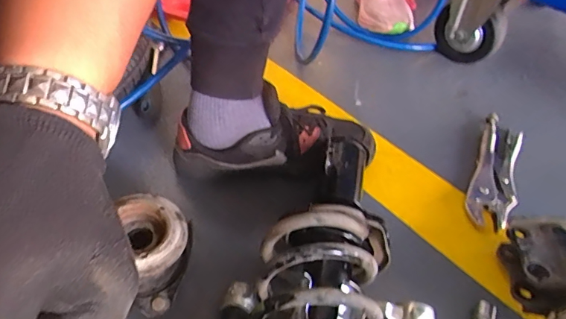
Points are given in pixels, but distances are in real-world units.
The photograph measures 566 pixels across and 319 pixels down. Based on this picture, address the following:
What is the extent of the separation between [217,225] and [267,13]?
0.900ft

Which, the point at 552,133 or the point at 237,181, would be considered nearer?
the point at 237,181

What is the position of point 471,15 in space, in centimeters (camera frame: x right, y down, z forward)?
(34.3, -26.3, 79.8)

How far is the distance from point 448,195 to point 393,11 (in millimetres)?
420

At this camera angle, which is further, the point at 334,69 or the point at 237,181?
the point at 334,69

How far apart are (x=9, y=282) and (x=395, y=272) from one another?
1.467 ft

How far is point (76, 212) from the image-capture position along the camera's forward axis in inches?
6.99

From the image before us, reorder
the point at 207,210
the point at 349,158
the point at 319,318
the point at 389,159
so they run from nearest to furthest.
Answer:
the point at 319,318
the point at 349,158
the point at 207,210
the point at 389,159

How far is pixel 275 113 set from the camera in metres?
0.547

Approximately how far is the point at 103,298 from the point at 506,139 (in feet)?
2.176

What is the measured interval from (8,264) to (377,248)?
1.198 feet

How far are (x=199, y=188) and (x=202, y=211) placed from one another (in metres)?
0.034

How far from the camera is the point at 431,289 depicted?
0.515 m

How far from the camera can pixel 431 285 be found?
51.9 cm

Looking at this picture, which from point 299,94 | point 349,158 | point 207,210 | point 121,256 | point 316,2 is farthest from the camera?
point 316,2

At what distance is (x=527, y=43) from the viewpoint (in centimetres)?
87.6

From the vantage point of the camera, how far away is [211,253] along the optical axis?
55.1cm

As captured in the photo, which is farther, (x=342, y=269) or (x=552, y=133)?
(x=552, y=133)

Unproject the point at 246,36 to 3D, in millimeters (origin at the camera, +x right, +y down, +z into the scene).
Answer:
(-40, -134, 474)

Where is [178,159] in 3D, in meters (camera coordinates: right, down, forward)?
(-0.144, 0.001, 0.602)

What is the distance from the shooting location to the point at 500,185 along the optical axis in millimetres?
608

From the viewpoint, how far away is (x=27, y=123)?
0.603ft

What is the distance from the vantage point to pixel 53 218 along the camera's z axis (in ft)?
0.558
